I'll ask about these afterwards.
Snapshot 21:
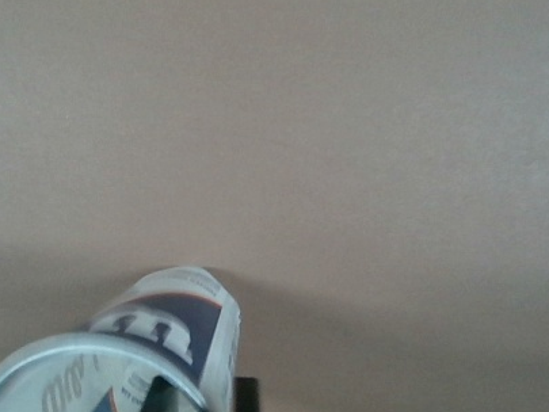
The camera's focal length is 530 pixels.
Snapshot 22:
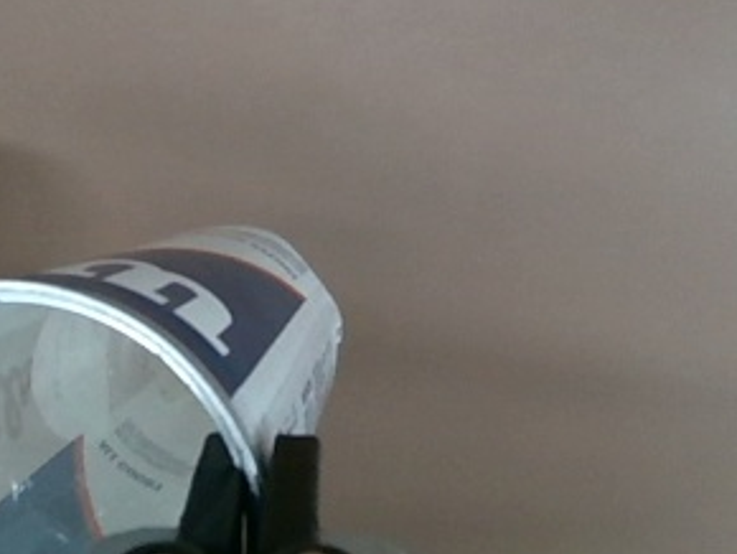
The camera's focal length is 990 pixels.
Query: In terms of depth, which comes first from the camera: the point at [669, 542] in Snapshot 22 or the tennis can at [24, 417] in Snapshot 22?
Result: the tennis can at [24, 417] in Snapshot 22
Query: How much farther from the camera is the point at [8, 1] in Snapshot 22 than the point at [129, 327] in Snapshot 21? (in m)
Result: 0.217 metres
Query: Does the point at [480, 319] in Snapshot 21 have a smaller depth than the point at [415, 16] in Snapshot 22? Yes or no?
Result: yes
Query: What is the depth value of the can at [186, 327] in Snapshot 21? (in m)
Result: 0.194 metres
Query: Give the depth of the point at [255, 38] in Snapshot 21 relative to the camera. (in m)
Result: 0.346 metres
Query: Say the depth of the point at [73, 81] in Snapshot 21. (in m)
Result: 0.344 metres
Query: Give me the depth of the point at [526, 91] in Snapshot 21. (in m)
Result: 0.350 metres
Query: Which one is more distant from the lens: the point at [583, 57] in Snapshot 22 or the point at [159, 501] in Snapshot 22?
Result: the point at [583, 57] in Snapshot 22
